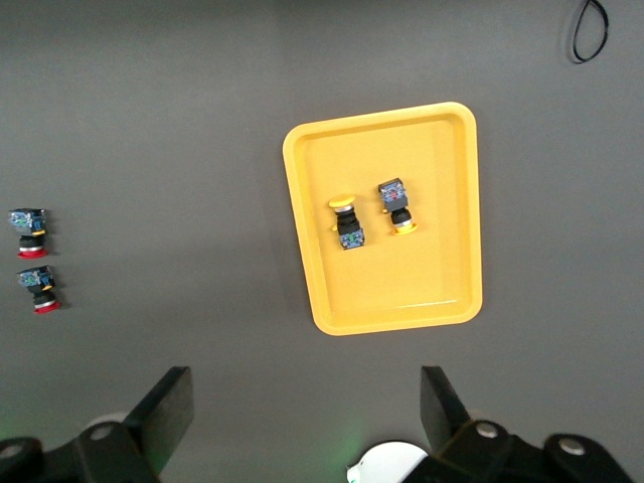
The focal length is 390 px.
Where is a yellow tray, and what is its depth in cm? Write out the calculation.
Pixel: (417, 279)
Opposite edges: (376, 113), (403, 328)
Span in pixels = √((403 − 376)² + (328 − 113)²) = 217 px
Physical span ≈ 33.2 cm
Depth = focal length × physical span ÷ span in pixels = 390 × 33.2 ÷ 217 = 59.7 cm
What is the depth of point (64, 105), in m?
0.58
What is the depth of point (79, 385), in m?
0.74
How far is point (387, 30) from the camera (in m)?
0.52
